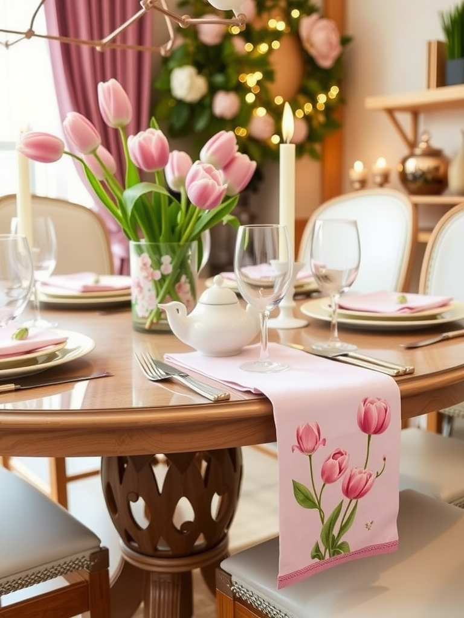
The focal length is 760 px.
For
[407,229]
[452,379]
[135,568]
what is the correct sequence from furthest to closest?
[407,229], [135,568], [452,379]

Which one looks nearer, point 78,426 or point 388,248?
point 78,426

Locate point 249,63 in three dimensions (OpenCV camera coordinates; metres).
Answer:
(0.08, -1.15, 3.54)

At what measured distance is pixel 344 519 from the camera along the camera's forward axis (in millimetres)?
1025

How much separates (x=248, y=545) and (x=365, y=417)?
1384 mm

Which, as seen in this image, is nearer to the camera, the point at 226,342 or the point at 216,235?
the point at 226,342

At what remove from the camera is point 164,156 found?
135cm

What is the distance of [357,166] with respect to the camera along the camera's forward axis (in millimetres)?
3635

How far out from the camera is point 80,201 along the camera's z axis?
361 centimetres

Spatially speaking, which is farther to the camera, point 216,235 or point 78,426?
point 216,235

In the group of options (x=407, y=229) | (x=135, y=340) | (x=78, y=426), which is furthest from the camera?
(x=407, y=229)

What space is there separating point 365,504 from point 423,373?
0.21 metres

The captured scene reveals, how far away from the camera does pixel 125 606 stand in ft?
5.71

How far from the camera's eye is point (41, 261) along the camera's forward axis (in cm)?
164

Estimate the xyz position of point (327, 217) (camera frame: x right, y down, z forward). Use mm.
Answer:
(303, -292, 2416)

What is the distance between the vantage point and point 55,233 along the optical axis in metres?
2.40

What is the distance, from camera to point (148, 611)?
159 cm

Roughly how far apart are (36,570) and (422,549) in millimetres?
615

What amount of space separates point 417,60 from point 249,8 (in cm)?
85

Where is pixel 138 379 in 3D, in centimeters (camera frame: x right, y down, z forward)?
(-14, 10, 109)

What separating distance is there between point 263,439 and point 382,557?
30cm

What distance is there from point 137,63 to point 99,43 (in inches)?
85.8

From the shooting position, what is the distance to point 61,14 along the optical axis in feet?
10.7
